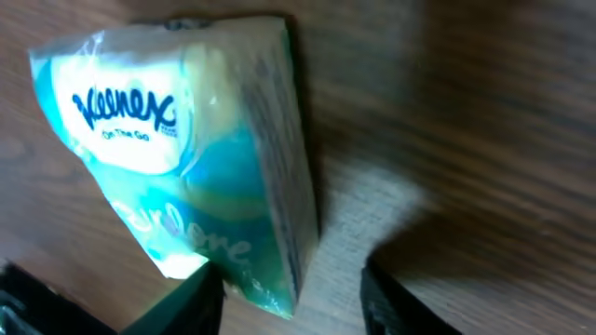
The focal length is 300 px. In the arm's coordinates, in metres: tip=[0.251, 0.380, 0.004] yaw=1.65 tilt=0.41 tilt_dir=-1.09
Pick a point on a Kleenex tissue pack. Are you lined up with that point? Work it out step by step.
Kleenex tissue pack: pixel (186, 158)
Going straight down, the gripper lands at: (294, 276)
Gap right in the image ≈ -0.018 m
Gap up in the image ≈ 0.048 m
Image right, in the arm's axes = (cos(yaw), sin(yaw)) = (cos(1.65), sin(1.65)) = (-0.079, 0.997)
Image up, in the arm's axes = (-sin(yaw), cos(yaw)) = (-0.997, -0.079)
Move = gap right * image right + gap up * image up = -0.018 * (-0.079, 0.997) + 0.048 * (-0.997, -0.079) = (-0.046, -0.022) m
Target = tip + move = (0.251, 0.380) + (-0.046, -0.022) = (0.205, 0.358) m
Distance to move = sqrt((-0.046)^2 + (-0.022)^2) = 0.051 m
Lined up (within 0.02 m)? 0.051 >= 0.02, so no
